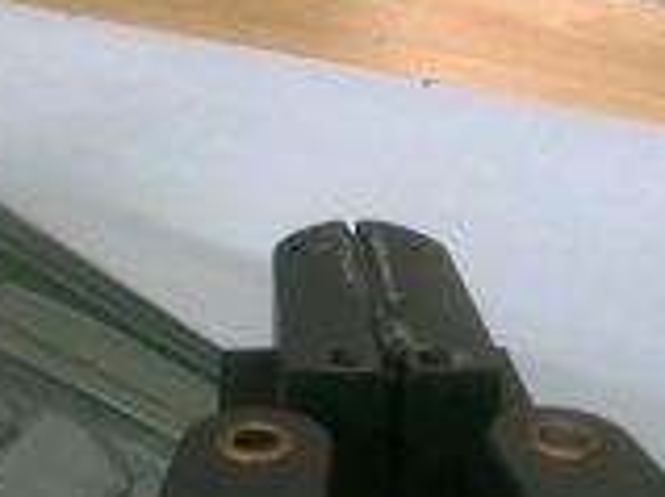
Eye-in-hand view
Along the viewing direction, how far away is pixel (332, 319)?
9.5 centimetres
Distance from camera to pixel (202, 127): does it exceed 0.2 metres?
yes
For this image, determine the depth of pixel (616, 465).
7.2 centimetres
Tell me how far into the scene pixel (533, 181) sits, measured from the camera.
28.9 centimetres
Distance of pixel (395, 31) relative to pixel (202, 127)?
10.7 centimetres
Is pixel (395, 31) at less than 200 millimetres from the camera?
no
